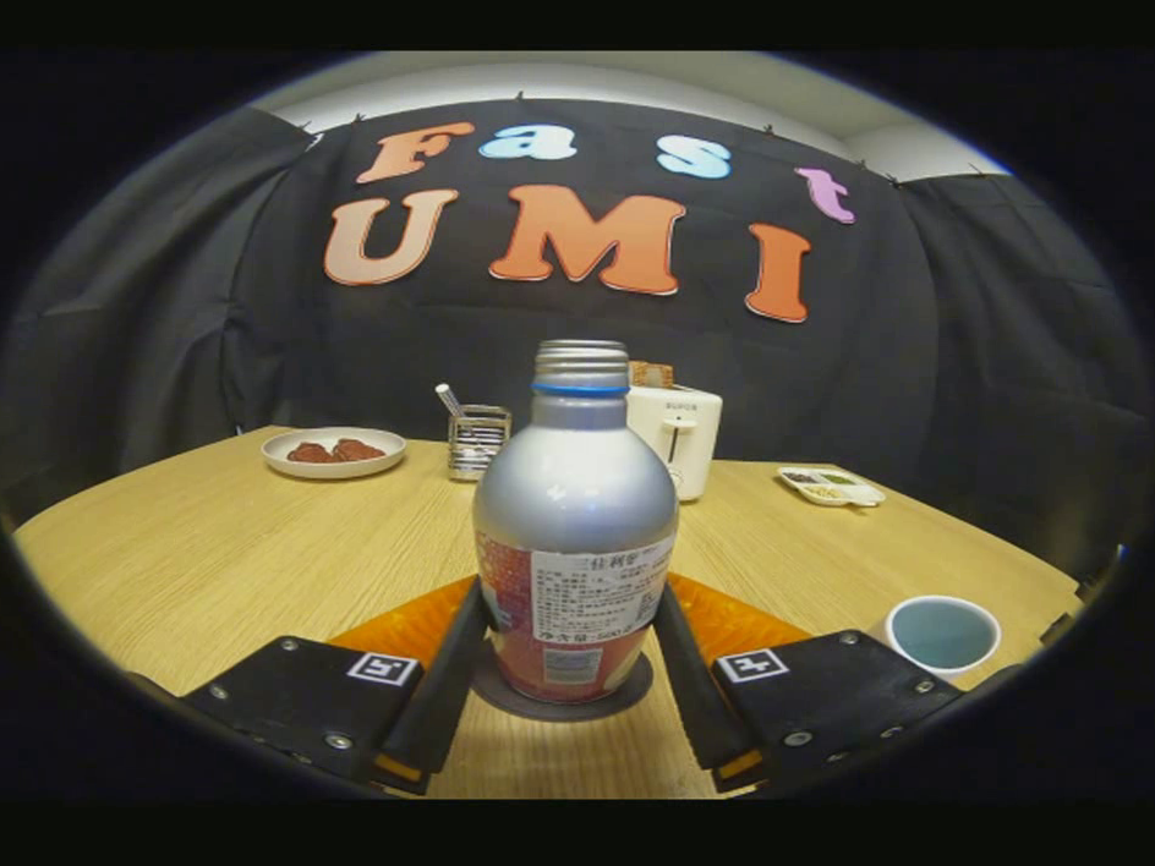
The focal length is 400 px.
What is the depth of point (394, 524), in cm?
35.8
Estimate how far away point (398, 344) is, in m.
0.762
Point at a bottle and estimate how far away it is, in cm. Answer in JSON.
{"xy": [576, 497], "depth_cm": 10.2}
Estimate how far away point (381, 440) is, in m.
0.576
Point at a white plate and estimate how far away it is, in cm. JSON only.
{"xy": [859, 491], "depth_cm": 48.8}
